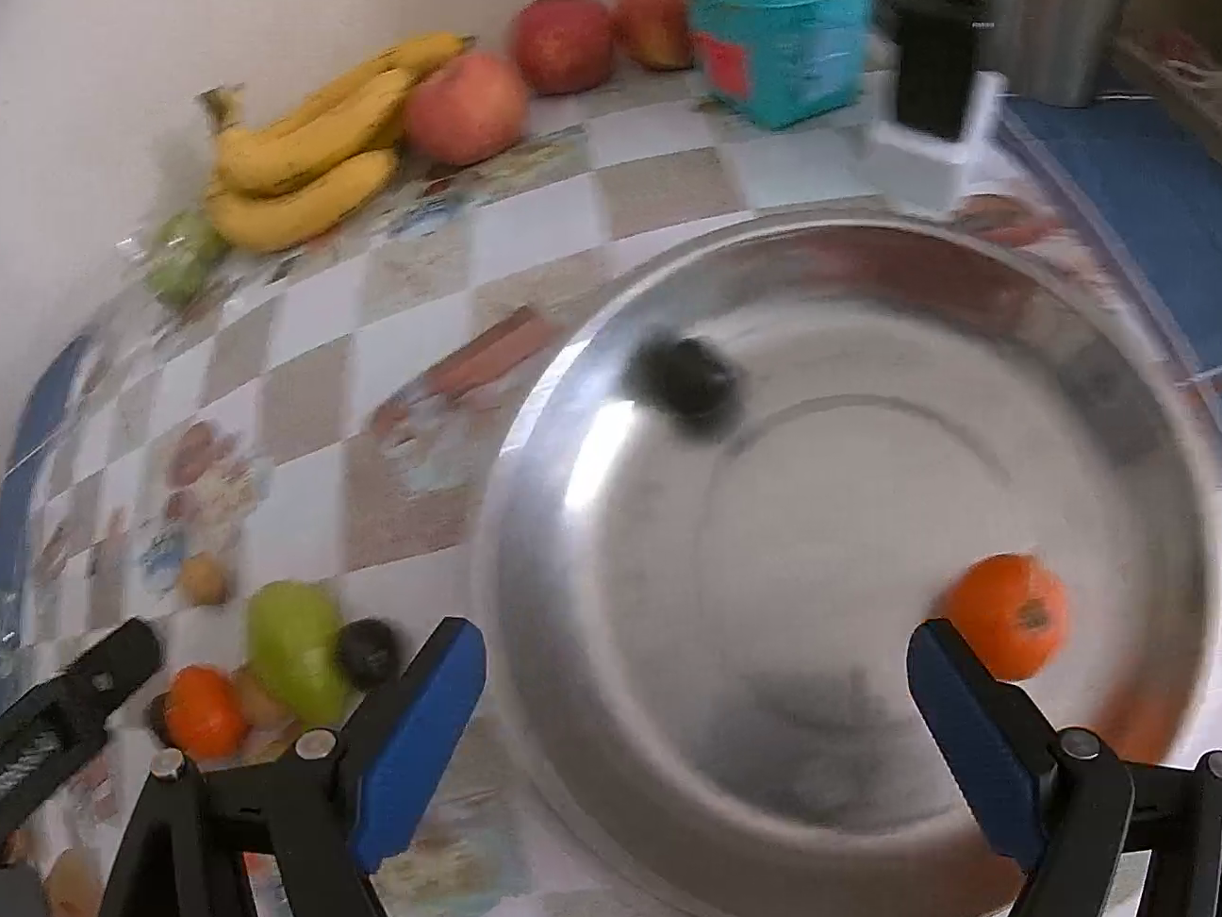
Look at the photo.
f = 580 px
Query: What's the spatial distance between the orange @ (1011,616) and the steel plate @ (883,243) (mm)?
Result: Around 136 mm.
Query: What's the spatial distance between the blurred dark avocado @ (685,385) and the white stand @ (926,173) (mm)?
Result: Around 155 mm.
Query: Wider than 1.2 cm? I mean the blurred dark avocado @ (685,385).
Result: Yes.
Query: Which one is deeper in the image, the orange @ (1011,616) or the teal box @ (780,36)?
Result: The teal box.
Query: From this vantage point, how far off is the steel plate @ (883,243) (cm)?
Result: Around 19.3 cm.
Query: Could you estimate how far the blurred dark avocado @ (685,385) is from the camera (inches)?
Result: Around 7.5 in.
